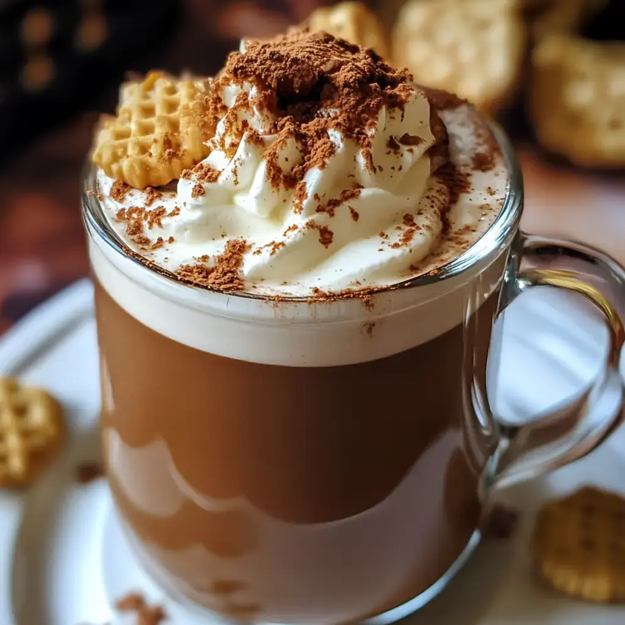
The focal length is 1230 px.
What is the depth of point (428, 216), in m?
0.229
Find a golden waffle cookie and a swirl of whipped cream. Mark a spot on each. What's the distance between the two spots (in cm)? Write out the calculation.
Golden waffle cookie: pixel (152, 132), depth ≈ 24.4 cm
Swirl of whipped cream: pixel (317, 177), depth ≈ 22.5 cm
Difference across the image ≈ 3.5 cm
Depth difference = 24.4 - 22.5 = 1.9 cm
Total distance = √(difference across the image² + depth difference²) = √(3.5² + 1.9²) = 4.0 cm
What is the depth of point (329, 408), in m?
0.226
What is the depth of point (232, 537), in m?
0.247
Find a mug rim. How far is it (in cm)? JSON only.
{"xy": [440, 276], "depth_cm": 21.9}
